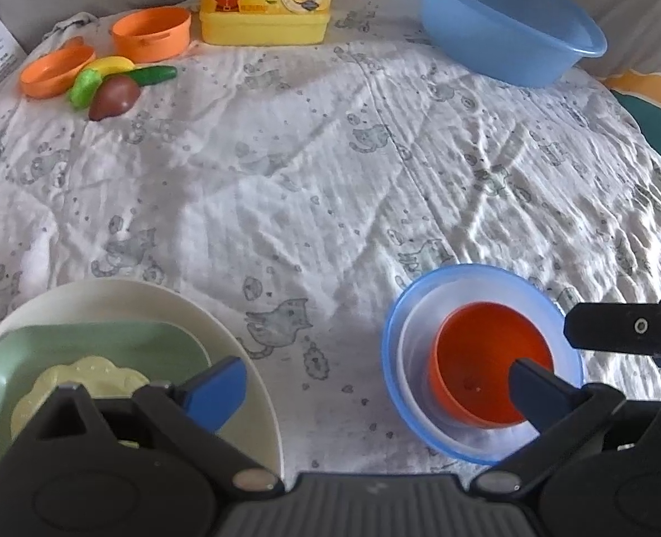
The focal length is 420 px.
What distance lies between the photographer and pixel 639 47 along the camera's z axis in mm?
493

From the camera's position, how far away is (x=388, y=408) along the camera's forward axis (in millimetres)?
203

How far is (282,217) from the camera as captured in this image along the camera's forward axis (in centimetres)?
26.9

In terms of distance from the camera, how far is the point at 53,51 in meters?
0.376

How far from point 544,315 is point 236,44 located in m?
0.417

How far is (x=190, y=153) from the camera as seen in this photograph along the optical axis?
0.292 meters

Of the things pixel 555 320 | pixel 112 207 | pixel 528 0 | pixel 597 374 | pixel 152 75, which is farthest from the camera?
pixel 528 0

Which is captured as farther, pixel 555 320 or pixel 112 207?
pixel 112 207

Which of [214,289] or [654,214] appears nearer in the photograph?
[214,289]

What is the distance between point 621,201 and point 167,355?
404mm

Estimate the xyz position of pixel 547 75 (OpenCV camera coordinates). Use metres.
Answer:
(0.259, -0.237, 0.414)

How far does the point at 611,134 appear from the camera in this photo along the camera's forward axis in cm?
41.0

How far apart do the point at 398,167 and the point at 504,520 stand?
0.964 ft

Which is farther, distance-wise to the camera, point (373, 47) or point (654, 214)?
point (373, 47)

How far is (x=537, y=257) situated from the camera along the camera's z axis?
0.275m

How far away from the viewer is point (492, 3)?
1.658ft

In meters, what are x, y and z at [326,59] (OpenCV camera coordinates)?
(-0.009, -0.217, 0.394)

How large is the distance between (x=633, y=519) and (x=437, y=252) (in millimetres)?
234

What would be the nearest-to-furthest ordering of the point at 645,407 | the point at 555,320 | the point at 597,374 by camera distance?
the point at 645,407 → the point at 555,320 → the point at 597,374

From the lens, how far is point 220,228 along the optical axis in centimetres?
25.7

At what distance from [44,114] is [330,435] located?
1.261 ft

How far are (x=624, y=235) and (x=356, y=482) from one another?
355 millimetres

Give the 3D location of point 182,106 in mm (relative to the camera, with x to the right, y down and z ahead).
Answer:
(-133, -140, 330)
